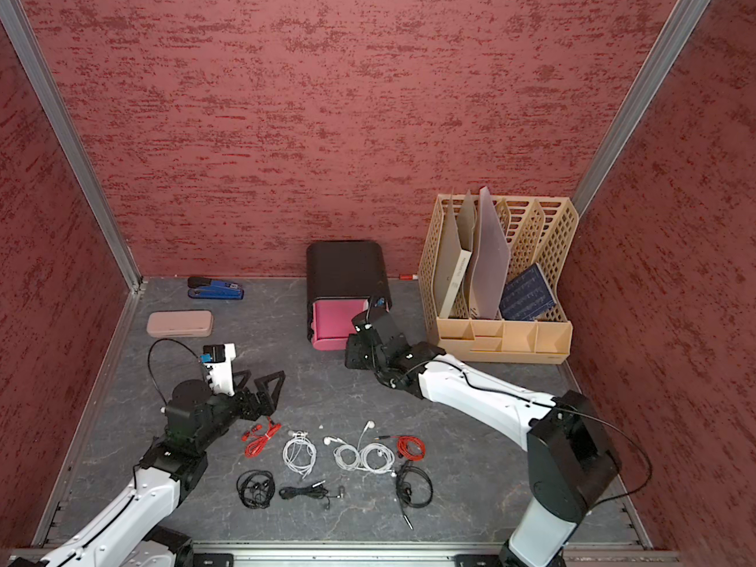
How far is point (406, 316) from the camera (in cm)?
115.7
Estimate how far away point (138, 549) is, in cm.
62.3
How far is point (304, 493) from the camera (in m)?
0.844
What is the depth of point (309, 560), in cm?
78.6
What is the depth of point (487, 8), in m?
0.745
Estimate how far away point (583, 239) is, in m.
1.056
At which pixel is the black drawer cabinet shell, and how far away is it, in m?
(338, 270), 1.056 m
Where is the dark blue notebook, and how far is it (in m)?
(528, 296), 1.035 m
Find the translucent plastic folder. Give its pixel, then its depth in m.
(490, 267), 1.039 m
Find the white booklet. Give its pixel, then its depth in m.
(457, 280), 0.927 m
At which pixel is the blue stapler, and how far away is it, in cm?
(208, 288), 118.6 cm
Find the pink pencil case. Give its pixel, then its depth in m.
(163, 323), 1.104 m
